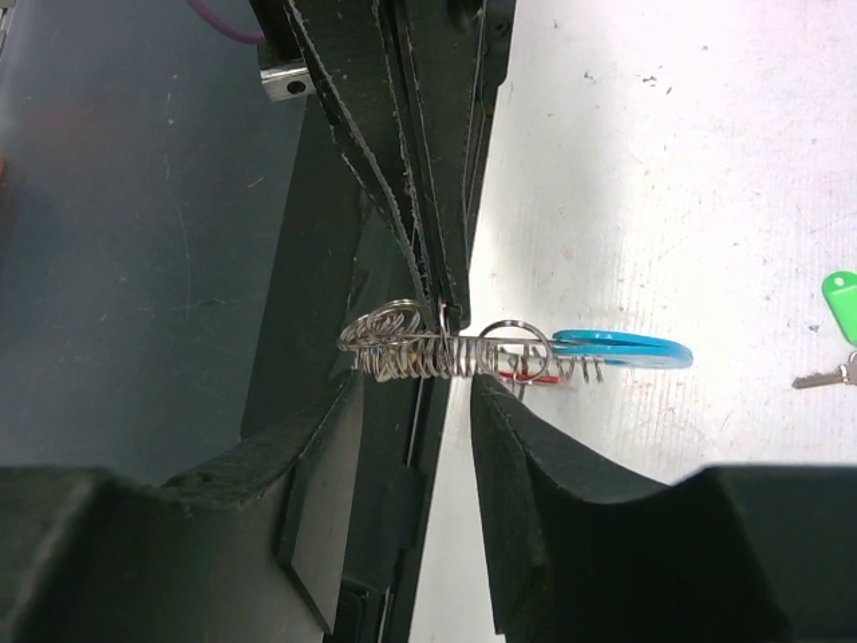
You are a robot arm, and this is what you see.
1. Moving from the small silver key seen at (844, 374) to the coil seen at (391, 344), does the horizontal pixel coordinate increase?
no
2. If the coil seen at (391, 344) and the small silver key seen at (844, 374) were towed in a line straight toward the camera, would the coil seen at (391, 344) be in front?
yes
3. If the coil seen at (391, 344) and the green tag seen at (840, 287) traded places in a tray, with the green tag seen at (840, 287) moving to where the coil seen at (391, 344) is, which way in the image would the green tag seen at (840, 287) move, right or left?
left
